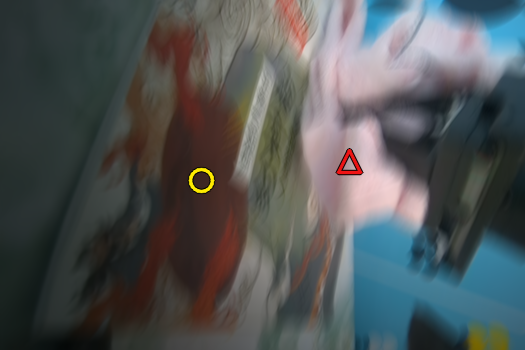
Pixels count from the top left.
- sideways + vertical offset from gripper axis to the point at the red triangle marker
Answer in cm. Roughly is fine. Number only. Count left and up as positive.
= -5, 1
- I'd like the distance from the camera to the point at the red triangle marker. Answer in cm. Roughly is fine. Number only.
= 16
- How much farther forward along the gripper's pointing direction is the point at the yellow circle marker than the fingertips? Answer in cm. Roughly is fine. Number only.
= 4
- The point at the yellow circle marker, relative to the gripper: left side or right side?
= left
